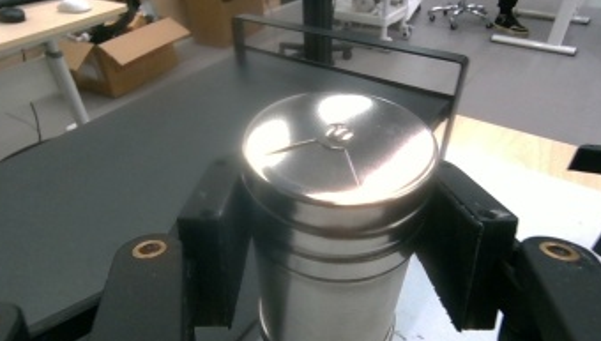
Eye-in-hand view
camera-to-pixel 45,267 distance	16.9 centimeters
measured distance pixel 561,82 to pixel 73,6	230.9 centimeters
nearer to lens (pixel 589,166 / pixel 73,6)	pixel 589,166
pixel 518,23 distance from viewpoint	265.8 centimeters
